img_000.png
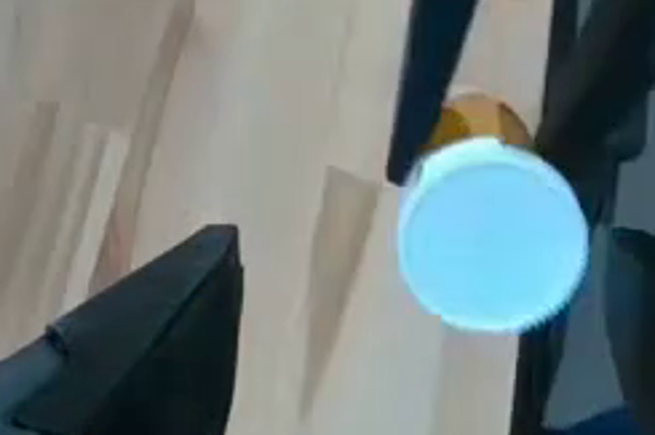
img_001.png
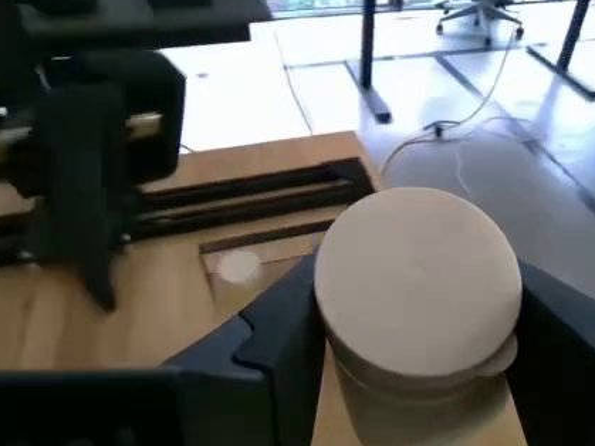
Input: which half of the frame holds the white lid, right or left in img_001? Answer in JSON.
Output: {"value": "right"}
